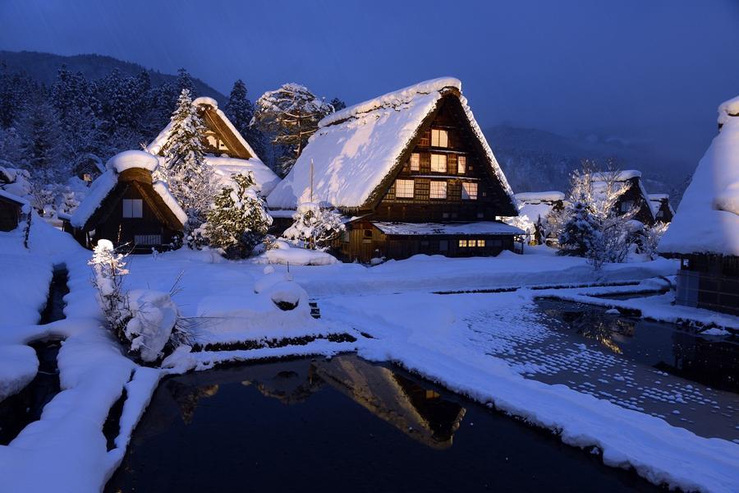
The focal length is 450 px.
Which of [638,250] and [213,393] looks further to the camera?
[638,250]

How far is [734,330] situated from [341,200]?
19546 mm

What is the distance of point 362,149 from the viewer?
30.2 metres

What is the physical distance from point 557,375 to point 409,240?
17541mm

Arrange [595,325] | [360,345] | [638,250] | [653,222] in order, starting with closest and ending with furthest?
[360,345]
[595,325]
[638,250]
[653,222]

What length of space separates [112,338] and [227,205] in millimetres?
13190

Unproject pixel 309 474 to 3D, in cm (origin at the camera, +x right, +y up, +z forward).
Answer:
(-78, -298, 588)

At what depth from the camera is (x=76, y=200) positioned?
39.5 metres

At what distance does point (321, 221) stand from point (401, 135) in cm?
703

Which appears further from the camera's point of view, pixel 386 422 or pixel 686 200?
pixel 686 200

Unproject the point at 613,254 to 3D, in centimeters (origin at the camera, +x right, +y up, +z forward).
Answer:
(1554, -50, 2856)

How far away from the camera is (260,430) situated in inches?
283

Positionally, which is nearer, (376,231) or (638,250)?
(376,231)

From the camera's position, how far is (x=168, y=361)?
31.5 feet

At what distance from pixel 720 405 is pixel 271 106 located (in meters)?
43.1

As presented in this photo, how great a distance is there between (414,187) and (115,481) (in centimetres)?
2434

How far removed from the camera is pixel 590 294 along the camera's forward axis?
20.3 m

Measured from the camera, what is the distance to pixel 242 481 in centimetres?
567

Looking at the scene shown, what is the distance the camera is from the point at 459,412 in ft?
26.1

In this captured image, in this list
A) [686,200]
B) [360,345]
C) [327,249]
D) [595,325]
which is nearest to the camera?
[360,345]

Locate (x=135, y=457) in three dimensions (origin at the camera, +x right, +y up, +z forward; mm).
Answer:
(-3258, -2927, 6238)

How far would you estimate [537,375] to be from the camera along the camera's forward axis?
30.6 ft

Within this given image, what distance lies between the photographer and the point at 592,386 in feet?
28.8
